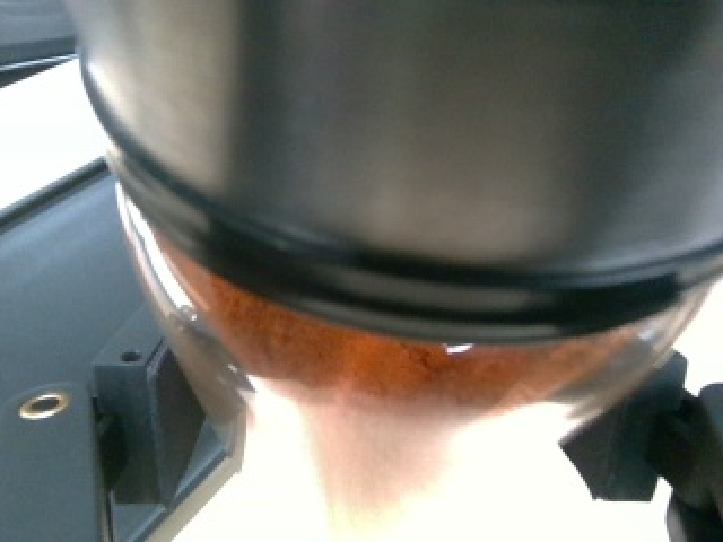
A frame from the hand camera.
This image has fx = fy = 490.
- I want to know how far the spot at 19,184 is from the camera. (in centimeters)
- 28.4cm
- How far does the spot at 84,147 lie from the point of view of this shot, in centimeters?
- 31.2cm
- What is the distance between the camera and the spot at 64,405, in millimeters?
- 63mm
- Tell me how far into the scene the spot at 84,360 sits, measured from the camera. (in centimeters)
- 22.1cm
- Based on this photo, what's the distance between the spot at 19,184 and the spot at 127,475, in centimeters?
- 28.9cm
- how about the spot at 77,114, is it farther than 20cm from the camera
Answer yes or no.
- yes
